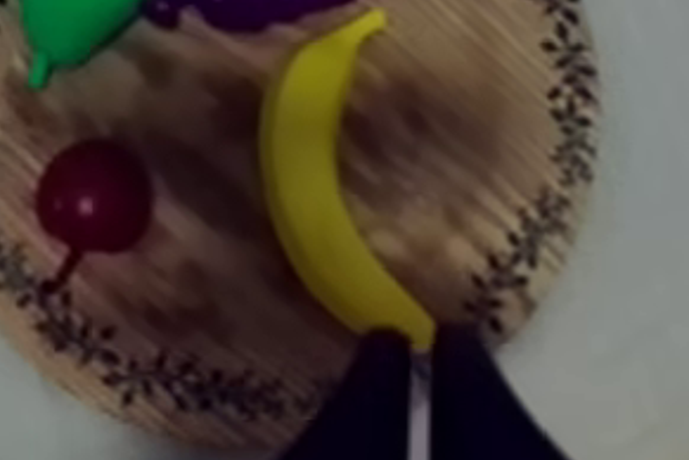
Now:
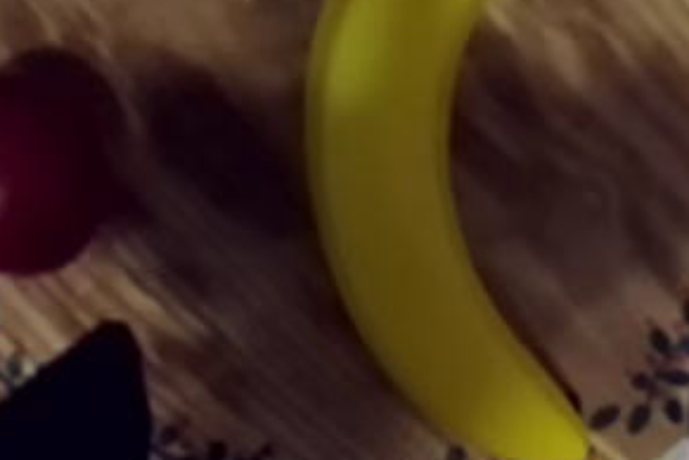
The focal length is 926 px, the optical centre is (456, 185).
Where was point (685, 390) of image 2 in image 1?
[499, 310]
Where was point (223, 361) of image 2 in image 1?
[217, 318]
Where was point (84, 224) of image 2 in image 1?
[140, 218]
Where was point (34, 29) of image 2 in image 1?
[93, 128]
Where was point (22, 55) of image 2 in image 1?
[86, 143]
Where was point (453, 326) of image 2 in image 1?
[351, 256]
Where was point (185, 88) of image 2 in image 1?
[186, 157]
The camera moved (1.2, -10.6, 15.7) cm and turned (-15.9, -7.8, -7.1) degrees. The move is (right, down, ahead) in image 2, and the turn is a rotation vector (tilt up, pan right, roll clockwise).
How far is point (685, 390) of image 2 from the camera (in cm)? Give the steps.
In image 1: (499, 310)
Lens distortion: too large to triangulate
Depth ≈ 23.8 cm
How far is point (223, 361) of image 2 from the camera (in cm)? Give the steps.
In image 1: (217, 318)
Lens distortion: too large to triangulate
Depth ≈ 23.0 cm
